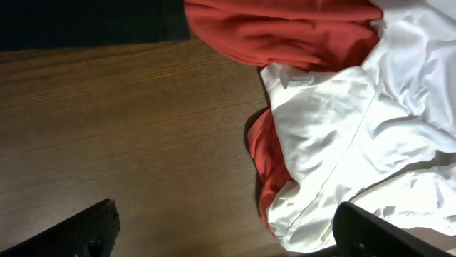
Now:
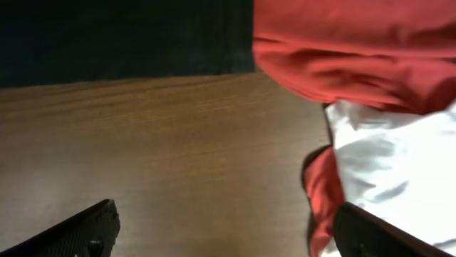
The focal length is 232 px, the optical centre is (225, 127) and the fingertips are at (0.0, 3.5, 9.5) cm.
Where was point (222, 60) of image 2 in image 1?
[157, 27]
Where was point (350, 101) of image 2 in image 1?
[280, 63]
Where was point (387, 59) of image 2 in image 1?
[308, 23]
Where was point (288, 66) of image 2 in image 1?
[220, 30]
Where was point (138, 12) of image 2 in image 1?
out of view
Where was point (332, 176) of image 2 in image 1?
[271, 136]
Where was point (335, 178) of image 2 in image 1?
[275, 138]
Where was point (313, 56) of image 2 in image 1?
[244, 20]
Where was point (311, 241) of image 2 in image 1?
[260, 201]
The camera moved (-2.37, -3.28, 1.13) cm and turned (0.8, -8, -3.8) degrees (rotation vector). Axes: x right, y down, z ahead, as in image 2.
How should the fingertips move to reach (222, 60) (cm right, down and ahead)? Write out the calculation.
In image 1: (157, 27)
Lens distortion: small
Without the rotation = (157, 27) rotated by (-0.8, 8, 3.8) degrees = (198, 30)
Parallax in y = 30 − 60 = -30 px
Pixels from centre = 30 − 127 = -97 px
Depth = (focal length × move down − pixels from centre × move ahead) ÷ parallax = (232 × (-3.28) − (-97) × 1.13) ÷ (-30) = (-760.96 − (-109.61)) ÷ (-30) = -651.35 ÷ (-30) = 21.7 cm
Right of the camera = (x − centre x) × depth ÷ focal length = (222 − 225) × 21.7 ÷ 232 = -0.3 cm
Down from the camera = (y − centre y) × depth ÷ focal length = (60 − 127) × 21.7 ÷ 232 = -6.3 cm
From the fingertips = (right, down, depth) − fingertips = (-0.3, -6.3, 21.7) − (0.0, 3.5, 9.5) = (-0.3, -9.8, 12.2) cm
Between the fingers? no
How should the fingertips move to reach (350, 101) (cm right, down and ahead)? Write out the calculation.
In image 1: (280, 63)
Lens distortion: small
Without the rotation = (280, 63) rotated by (-0.8, 8, 3.8) degrees = (320, 69)
Parallax in y = 69 − 101 = -32 px
Pixels from centre = 69 − 127 = -58 px
Depth = (focal length × move down − pixels from centre × move ahead) ÷ parallax = (232 × (-3.28) − (-58) × 1.13) ÷ (-32) = (-760.96 − (-65.54)) ÷ (-32) = -695.42 ÷ (-32) = 21.7 cm
Right of the camera = (x − centre x) × depth ÷ focal length = (350 − 225) × 21.7 ÷ 232 = 11.7 cm
Down from the camera = (y − centre y) × depth ÷ focal length = (101 − 127) × 21.7 ÷ 232 = -2.4 cm
From the fingertips = (right, down, depth) − fingertips = (11.7, -2.4, 21.7) − (0.0, 3.5, 9.5) = (11.7, -5.9, 12.2) cm
Between the fingers? no
